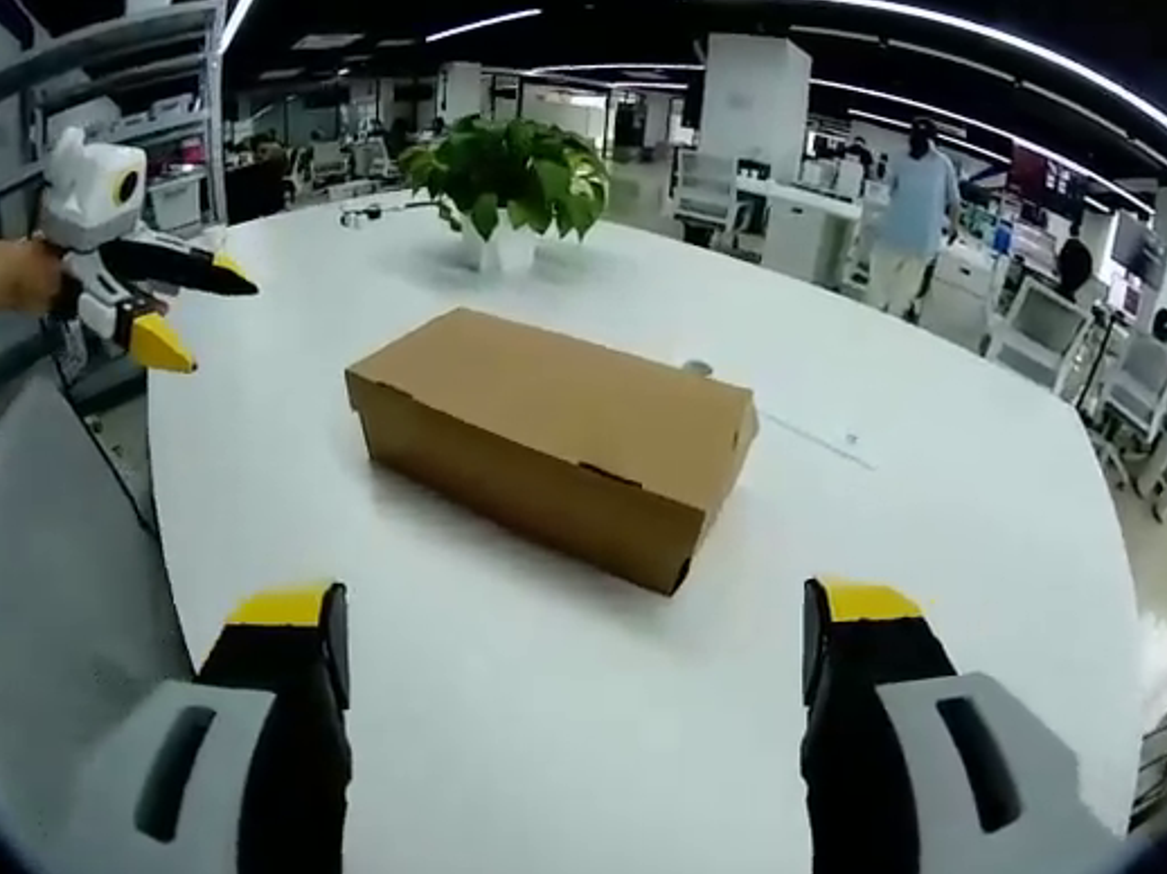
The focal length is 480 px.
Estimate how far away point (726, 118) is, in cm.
491.9
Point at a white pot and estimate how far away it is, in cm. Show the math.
Pixel: (508, 253)
Edge pixels: (462, 243), (535, 243)
Apparent span = 535 − 462 = 73 px
True span ≈ 13.5 cm
Depth = focal length × true span ÷ apparent span = 480 × 13.5 ÷ 73 = 88.8 cm
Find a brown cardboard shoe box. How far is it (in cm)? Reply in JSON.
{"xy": [593, 449], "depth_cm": 29.3}
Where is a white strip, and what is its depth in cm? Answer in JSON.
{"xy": [528, 14], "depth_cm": 442.2}
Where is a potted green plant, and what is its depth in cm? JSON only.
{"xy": [517, 179], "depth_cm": 72.6}
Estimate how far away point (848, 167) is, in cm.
425.0
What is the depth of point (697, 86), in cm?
510.1
